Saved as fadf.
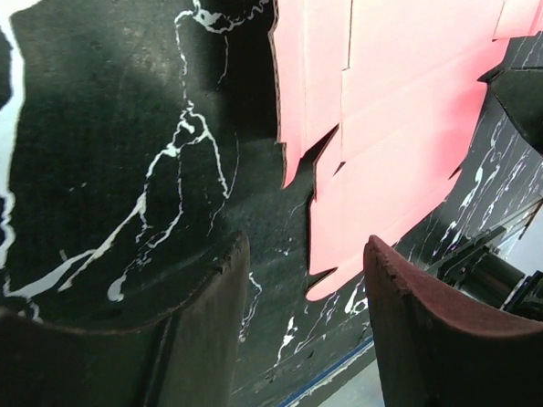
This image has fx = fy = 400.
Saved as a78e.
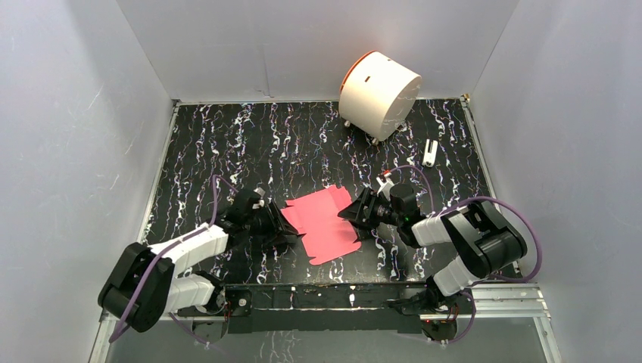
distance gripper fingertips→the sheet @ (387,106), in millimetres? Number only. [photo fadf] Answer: 77
